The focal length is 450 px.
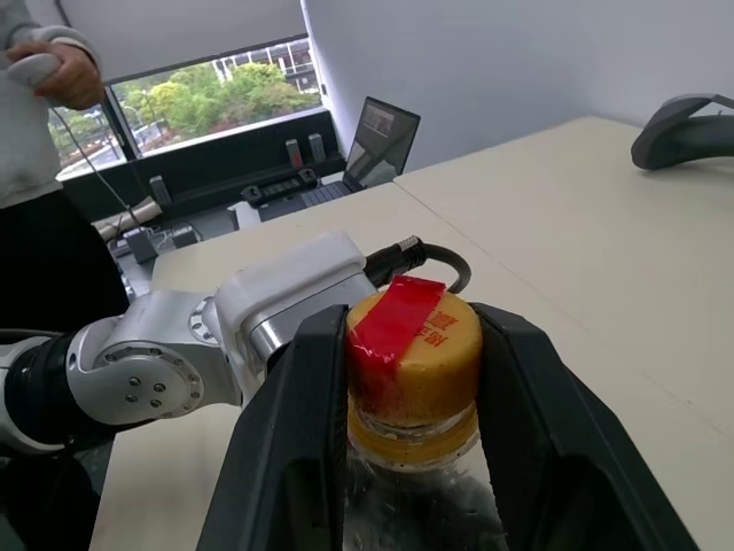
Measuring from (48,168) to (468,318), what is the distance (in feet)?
3.089

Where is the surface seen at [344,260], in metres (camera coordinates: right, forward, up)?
(-0.005, 0.135, 0.004)

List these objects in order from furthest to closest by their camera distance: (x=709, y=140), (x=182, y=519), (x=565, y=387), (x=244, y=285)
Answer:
(x=709, y=140), (x=182, y=519), (x=244, y=285), (x=565, y=387)

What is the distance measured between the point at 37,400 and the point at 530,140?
29.99 inches

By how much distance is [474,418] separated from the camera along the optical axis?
0.097 meters

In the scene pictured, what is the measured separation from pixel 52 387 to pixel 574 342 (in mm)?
349

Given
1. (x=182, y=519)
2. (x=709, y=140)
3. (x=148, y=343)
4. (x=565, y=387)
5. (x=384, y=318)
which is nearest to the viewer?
(x=565, y=387)

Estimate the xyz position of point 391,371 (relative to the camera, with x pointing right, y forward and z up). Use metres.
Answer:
(0.005, 0.083, -0.018)

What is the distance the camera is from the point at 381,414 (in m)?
0.090

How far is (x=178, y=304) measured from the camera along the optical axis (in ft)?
0.744

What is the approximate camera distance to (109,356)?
0.692ft

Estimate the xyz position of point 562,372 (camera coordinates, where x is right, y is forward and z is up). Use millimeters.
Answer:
(31, 69, -15)

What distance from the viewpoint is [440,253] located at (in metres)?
0.181

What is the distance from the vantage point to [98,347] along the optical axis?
0.222 meters

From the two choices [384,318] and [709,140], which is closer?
[384,318]

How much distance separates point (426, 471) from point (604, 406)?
0.166ft

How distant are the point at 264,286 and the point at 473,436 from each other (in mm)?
66

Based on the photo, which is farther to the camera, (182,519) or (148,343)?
(182,519)

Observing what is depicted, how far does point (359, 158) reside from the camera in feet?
3.510

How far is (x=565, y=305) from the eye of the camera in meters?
0.395

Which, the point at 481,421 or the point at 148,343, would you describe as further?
the point at 148,343

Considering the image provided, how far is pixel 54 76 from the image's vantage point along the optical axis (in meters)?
0.640
